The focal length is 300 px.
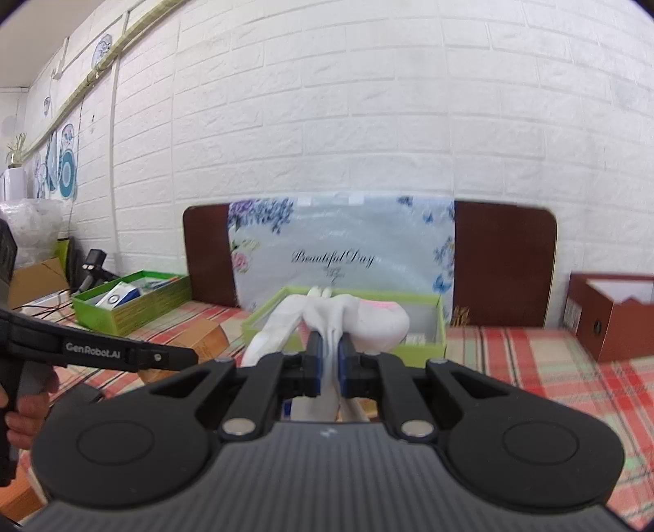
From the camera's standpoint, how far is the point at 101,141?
31.91 inches

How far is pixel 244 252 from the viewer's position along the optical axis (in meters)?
0.67

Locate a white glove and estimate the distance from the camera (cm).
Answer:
(339, 319), 13.6 cm

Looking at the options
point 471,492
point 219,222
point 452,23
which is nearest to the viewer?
point 471,492

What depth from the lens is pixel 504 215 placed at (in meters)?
0.48

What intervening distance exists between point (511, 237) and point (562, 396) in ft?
0.98

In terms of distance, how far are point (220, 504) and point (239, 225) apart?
662 mm

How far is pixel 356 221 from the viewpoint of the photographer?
0.58m

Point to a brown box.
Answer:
(609,319)

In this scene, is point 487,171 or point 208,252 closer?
point 487,171

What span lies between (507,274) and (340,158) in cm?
39.7

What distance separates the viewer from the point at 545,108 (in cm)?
41.6

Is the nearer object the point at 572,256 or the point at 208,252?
the point at 572,256

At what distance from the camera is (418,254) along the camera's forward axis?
21.67 inches

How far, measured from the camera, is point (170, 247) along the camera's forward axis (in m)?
0.78

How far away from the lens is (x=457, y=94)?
18.61 inches

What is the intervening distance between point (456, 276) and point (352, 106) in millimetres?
387

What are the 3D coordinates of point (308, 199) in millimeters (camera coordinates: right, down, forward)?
(-38, -133, 602)

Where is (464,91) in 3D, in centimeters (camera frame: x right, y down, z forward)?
(26.2, -33.0, 46.6)
